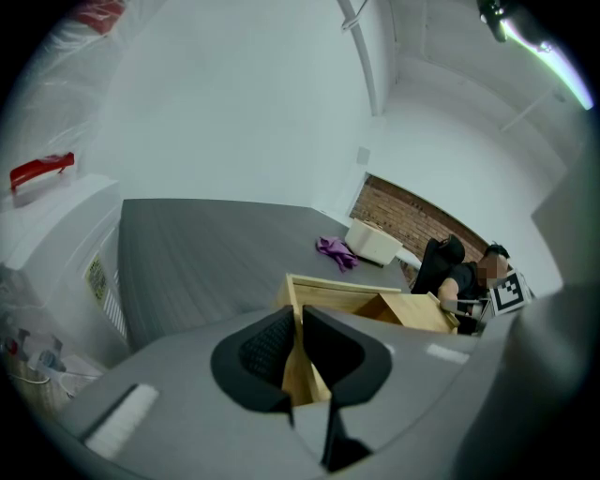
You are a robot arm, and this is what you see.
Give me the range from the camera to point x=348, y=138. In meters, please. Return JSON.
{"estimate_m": 1.118}
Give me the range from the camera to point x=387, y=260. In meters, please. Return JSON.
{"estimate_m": 0.537}
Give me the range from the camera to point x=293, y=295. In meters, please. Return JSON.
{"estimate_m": 0.131}
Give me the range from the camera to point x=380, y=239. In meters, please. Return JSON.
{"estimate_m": 0.487}
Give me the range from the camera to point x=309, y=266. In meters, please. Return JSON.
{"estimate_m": 0.349}
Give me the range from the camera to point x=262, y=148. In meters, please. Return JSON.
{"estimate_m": 0.549}
